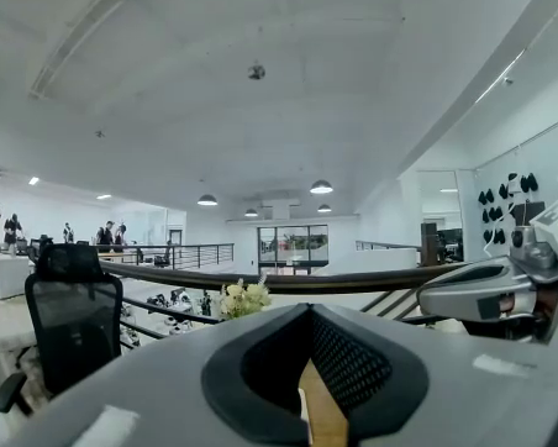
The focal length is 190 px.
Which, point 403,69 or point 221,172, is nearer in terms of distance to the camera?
point 403,69

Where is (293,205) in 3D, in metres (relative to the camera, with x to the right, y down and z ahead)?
(0.488, -0.627, 6.461)

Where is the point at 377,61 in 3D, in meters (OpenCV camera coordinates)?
(1.271, -2.254, 1.820)

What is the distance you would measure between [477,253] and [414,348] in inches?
165.27

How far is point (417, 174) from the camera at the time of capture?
8.886 feet

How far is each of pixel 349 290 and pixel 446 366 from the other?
718mm

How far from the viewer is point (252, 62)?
2.058 meters

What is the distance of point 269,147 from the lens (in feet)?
13.550

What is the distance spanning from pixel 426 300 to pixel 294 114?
3.611 meters

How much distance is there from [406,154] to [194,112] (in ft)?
11.538

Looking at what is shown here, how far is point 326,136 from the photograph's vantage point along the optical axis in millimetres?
3630

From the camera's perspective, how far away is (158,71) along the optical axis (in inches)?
79.28

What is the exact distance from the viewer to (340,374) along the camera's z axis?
72 mm

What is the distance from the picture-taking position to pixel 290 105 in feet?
9.483

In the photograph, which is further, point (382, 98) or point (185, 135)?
point (185, 135)

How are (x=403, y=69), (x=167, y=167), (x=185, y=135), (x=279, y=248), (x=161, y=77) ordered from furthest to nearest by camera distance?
(x=279, y=248) → (x=167, y=167) → (x=185, y=135) → (x=161, y=77) → (x=403, y=69)

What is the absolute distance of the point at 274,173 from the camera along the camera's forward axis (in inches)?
212.74

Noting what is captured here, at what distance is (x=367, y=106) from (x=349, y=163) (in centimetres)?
196.2

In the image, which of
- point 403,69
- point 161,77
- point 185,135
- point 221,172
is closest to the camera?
point 403,69

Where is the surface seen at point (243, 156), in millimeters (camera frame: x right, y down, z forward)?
(-897, -1659, 4486)

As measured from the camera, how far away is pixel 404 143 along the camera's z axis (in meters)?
1.943

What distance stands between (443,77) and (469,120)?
7.379 feet

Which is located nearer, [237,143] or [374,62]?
[374,62]
